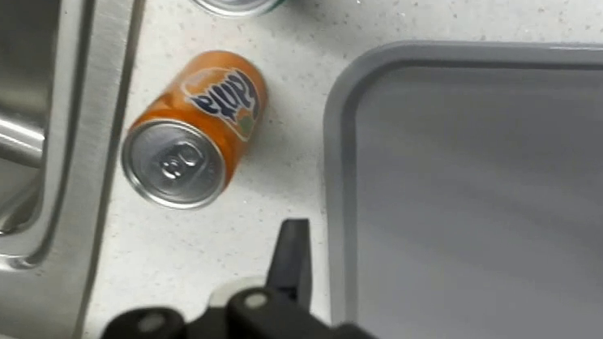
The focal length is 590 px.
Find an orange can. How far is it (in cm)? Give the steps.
Position in the image: (186, 143)
Opposite edges: (161, 96), (236, 165)
Size in pixels = √((236 - 161)² + (165 - 96)²) = 102 px
Physical size ≈ 5.3 cm
Distance from the camera = focal length × physical size / size in pixels = 590 × 5.3 / 102 = 30.7 cm
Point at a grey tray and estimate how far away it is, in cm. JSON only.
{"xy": [502, 145], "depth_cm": 39.4}
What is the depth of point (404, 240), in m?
0.438
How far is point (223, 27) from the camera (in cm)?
37.0
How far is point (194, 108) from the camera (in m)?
0.300
